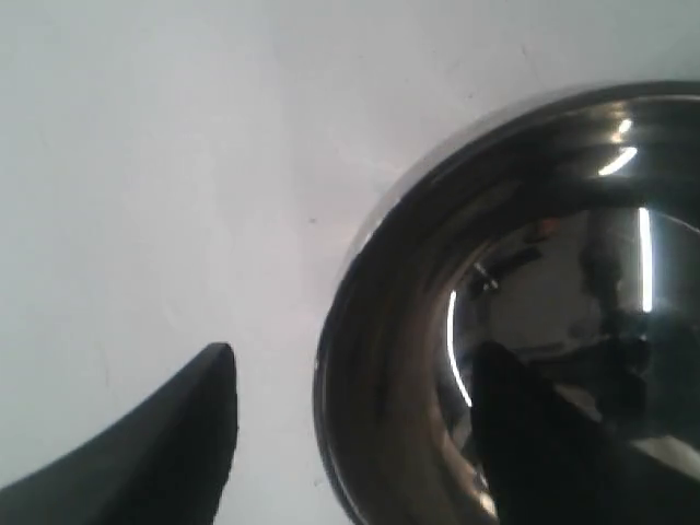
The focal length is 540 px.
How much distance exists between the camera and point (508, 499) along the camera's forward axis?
0.10 metres

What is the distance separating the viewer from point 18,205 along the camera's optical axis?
0.17 meters

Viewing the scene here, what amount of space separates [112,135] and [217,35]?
0.04m

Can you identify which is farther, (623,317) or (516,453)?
(623,317)

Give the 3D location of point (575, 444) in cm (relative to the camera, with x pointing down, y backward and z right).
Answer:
(3.0, -7.8, 3.3)

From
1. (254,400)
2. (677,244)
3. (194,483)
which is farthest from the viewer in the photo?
(254,400)

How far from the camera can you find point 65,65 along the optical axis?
0.16 metres

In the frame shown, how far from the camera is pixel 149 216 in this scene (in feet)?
0.57

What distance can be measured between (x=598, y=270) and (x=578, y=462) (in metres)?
0.09

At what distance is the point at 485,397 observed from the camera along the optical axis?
109 millimetres

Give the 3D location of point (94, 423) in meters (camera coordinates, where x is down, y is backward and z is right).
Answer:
(0.067, -0.195, -0.091)

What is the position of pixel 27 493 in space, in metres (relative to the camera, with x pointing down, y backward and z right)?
(0.030, -0.064, -0.038)

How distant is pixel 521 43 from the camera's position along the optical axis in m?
0.15

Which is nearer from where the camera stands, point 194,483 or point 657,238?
point 194,483

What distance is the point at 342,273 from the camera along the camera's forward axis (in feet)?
0.57

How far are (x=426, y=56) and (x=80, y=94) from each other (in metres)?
0.10

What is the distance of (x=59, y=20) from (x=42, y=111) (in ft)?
0.09

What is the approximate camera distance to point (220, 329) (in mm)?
182

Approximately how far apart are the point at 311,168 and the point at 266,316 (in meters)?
0.05

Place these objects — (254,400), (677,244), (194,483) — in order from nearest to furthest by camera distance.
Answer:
(194,483) < (677,244) < (254,400)

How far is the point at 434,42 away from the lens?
15.3 centimetres

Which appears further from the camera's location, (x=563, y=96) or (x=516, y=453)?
(x=563, y=96)
